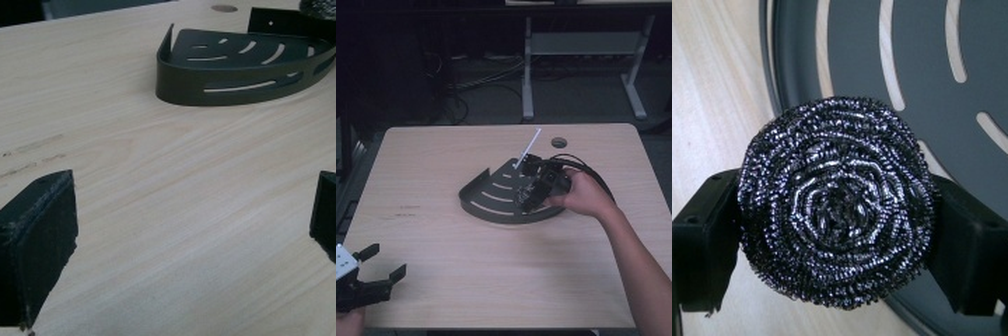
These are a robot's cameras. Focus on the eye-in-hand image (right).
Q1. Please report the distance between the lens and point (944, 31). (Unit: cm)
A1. Close to 19.7 cm.

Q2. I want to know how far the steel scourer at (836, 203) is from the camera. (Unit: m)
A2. Somewhere near 0.067 m.

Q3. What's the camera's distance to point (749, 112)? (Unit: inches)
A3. Around 7.6 in.

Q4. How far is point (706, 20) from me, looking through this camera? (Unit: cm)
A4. Roughly 19.5 cm.

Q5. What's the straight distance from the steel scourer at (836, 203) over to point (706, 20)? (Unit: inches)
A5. I get 7.5 in.

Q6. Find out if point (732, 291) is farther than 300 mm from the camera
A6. no

